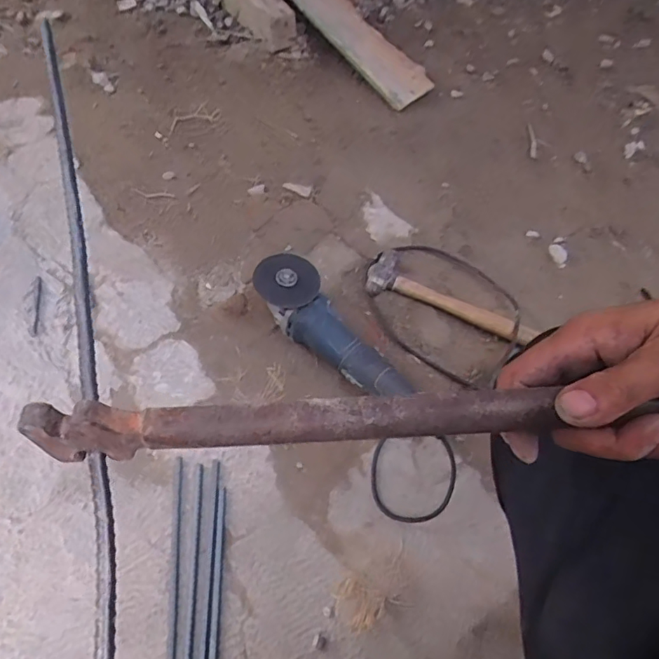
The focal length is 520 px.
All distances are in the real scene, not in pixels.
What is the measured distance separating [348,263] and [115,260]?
388 mm

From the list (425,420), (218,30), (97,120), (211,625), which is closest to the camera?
(425,420)

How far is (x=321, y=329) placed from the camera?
28.80 inches

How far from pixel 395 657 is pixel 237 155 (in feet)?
3.00

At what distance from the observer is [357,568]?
2.014ft

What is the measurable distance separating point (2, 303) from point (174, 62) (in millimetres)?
735

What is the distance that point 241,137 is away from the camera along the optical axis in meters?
1.09

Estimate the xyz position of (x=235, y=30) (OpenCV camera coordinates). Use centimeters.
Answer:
(-23.5, -75.1, 130.7)

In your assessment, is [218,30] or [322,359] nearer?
[322,359]

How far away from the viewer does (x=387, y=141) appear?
110.1cm

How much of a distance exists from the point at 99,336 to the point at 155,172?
0.39 metres

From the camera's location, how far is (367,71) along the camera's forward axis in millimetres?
1167

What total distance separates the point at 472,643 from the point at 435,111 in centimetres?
103.0

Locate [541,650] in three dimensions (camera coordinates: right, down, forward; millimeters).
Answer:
(142, 214, 347)

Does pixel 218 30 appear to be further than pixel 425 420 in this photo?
Yes

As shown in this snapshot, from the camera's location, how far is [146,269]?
2.815 ft

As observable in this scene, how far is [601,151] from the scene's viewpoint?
111.7 centimetres

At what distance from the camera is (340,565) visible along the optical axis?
61.6 cm

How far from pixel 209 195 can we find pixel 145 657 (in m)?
0.75

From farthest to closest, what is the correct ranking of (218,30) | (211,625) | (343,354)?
1. (218,30)
2. (343,354)
3. (211,625)

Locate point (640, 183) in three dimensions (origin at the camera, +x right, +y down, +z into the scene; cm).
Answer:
(63.8, -30.0, 106.7)

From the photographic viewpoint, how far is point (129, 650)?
0.57m

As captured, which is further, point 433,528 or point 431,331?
point 431,331
